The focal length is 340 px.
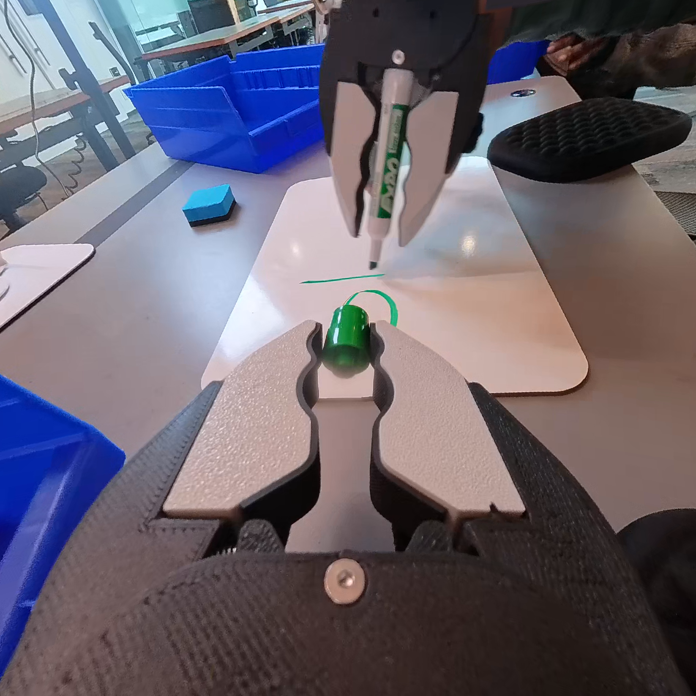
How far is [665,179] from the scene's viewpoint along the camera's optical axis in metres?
1.599

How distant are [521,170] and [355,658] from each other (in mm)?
404

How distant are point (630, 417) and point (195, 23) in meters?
5.686

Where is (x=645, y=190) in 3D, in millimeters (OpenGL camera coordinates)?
(250, 132, -287)

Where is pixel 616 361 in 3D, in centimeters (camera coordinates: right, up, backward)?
(14.4, -0.8, -18.4)

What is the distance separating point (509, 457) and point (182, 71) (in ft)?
2.550

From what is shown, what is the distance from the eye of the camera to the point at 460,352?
20.5 centimetres

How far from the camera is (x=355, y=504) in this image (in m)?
0.157

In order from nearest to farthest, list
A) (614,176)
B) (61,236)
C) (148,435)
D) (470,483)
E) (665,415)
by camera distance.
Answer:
(470,483) < (665,415) < (148,435) < (614,176) < (61,236)

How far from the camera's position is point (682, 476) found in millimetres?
143

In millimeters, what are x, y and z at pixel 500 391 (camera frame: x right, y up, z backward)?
(81, -23, -183)

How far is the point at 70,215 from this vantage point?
0.494 m

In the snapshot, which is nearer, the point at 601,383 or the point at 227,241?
the point at 601,383

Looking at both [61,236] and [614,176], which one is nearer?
[614,176]

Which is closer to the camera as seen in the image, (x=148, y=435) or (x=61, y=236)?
(x=148, y=435)

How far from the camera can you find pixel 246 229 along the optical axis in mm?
366

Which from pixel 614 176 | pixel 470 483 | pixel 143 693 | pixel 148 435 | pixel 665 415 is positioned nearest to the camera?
pixel 143 693

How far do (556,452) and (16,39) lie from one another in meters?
6.042

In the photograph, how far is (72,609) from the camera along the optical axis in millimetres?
50

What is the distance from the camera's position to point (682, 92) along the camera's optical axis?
2.278m

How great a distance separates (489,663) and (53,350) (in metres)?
0.351

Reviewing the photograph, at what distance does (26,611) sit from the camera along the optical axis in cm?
10.9

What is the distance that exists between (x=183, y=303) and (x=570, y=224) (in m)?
0.326
